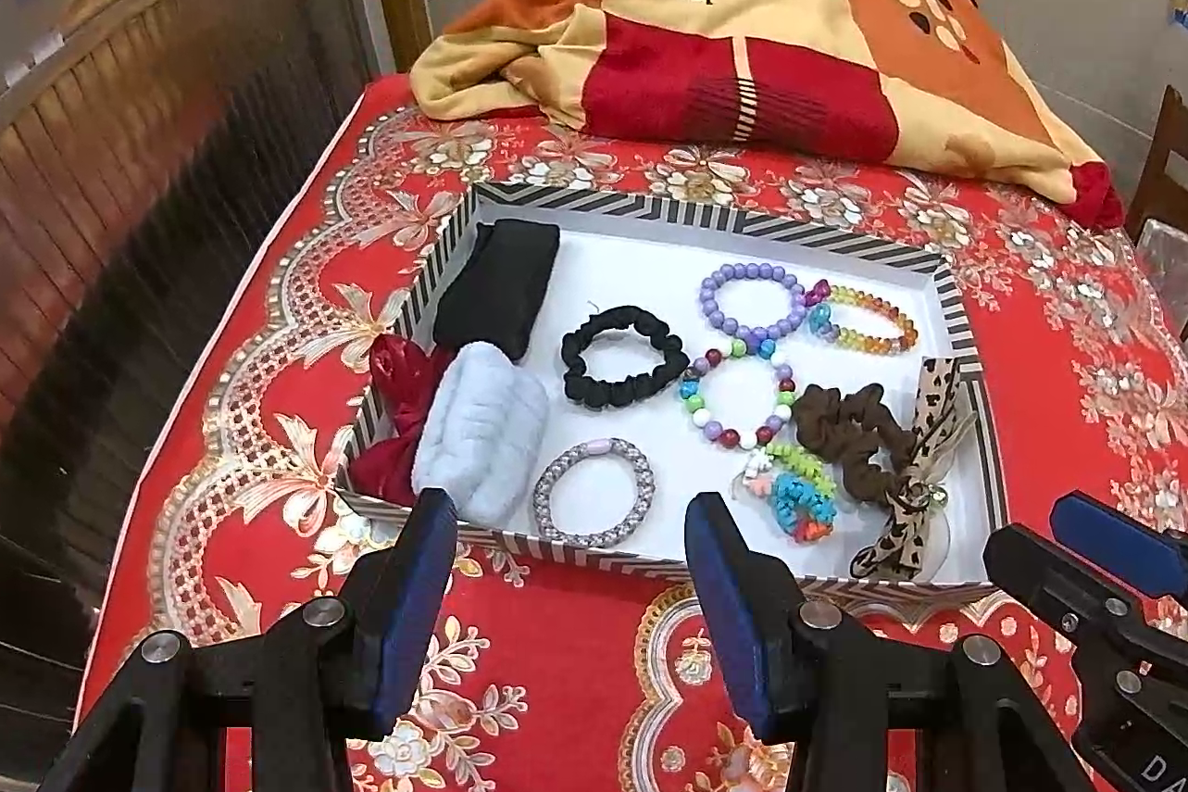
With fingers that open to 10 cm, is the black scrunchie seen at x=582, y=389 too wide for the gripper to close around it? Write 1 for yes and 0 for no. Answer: 0
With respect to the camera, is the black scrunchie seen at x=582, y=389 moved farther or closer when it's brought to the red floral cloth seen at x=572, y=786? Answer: closer
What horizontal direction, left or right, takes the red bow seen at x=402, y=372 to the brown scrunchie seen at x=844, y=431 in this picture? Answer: right
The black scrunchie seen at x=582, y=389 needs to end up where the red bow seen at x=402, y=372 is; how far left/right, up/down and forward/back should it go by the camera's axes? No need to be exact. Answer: left by 9 cm, up by 1 cm, back by 2 cm
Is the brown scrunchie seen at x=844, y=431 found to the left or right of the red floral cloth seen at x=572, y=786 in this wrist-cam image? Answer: right
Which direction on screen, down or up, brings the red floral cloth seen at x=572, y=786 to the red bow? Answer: up
